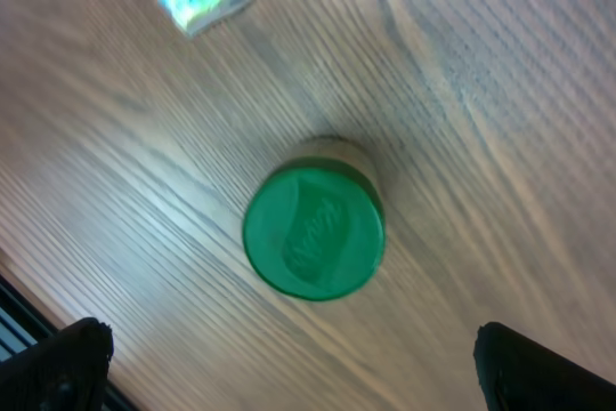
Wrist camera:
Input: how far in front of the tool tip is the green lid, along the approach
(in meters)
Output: 0.073 m
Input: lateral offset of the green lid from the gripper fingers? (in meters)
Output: Right by 0.006 m
